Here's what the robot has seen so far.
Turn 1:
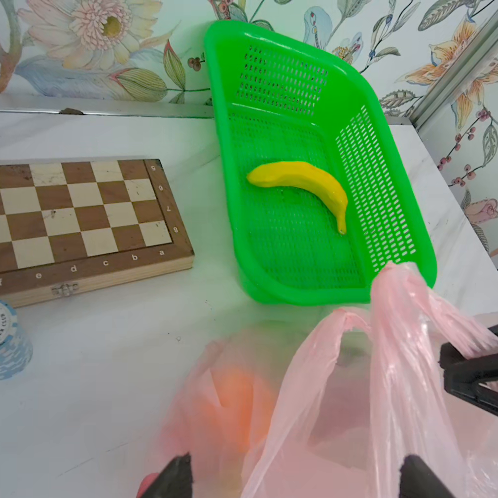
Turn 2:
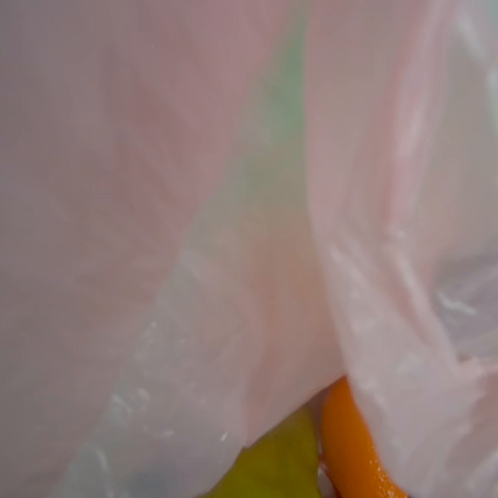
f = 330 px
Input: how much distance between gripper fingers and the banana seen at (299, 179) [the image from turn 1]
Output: about 421 mm
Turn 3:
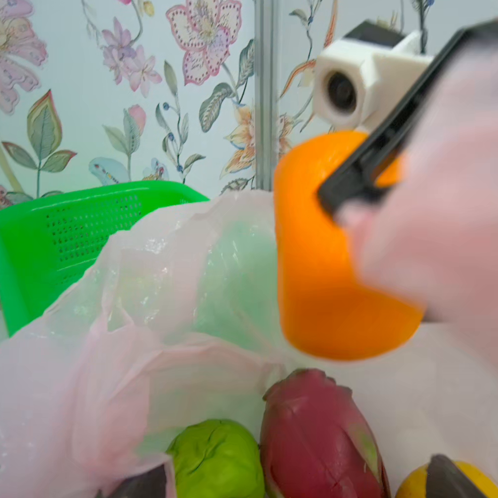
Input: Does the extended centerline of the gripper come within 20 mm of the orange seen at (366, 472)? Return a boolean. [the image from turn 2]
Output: false
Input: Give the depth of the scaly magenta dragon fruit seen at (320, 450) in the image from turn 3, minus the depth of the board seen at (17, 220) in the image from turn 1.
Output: -77 mm
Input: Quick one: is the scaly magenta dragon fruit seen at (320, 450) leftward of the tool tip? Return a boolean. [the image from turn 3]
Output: false
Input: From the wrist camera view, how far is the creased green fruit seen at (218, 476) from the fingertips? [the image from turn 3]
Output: about 136 mm
